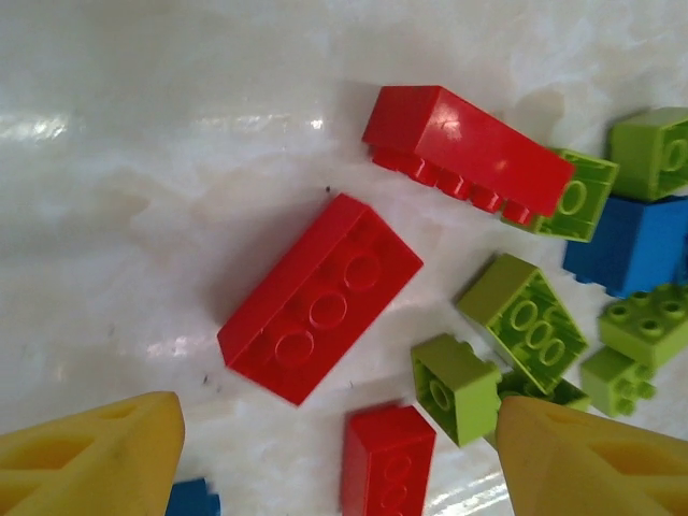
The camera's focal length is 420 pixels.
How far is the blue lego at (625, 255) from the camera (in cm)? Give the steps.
True size: about 4.2 cm
Endpoints: (625, 199), (625, 297)
Apparent size = 297 - 199 = 98 px
Depth = focal length * true size / apparent size = 420 * 4.2 / 98 = 18.0 cm
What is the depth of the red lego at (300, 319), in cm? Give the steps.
True size: about 6.3 cm
Endpoints: (249, 378), (385, 223)
Apparent size = sqrt((385 - 249)^2 + (378 - 223)^2) = 206 px
Depth = focal length * true size / apparent size = 420 * 6.3 / 206 = 12.8 cm
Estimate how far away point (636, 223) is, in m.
0.168
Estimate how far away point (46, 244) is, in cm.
11.6
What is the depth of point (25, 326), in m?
0.121
